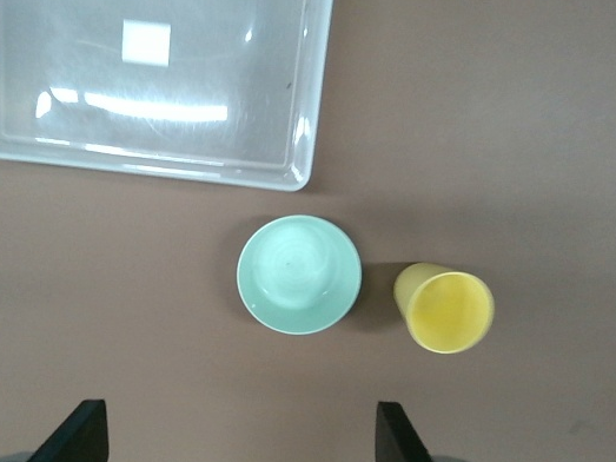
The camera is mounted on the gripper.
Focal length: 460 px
The lateral offset of the small white label from the gripper fingertips is 11.0cm to the left.
The lateral offset of the cup seen at (445, 304) from the gripper fingertips is 19.1cm to the right.
The axial distance from the jaws to the small white label is 29.0cm.
In the pointing direction, the distance still to close between the jaws and the cup seen at (445, 304) is 30.5cm.
